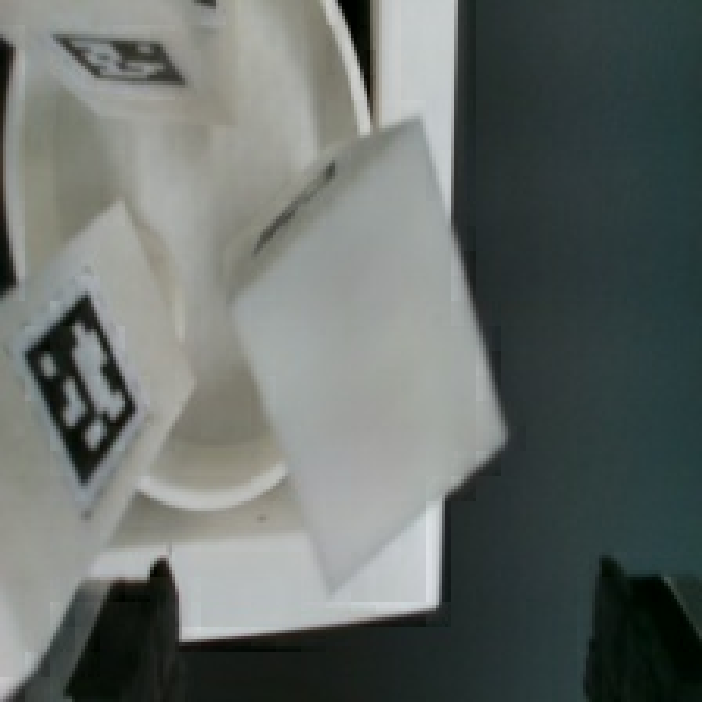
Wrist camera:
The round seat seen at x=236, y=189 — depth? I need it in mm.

Around 158 mm.

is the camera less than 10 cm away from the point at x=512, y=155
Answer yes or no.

No.

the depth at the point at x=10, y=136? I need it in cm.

Around 13.2 cm.

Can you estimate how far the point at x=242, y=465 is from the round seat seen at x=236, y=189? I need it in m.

Around 0.049 m.

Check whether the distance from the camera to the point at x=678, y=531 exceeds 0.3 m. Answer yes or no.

No.

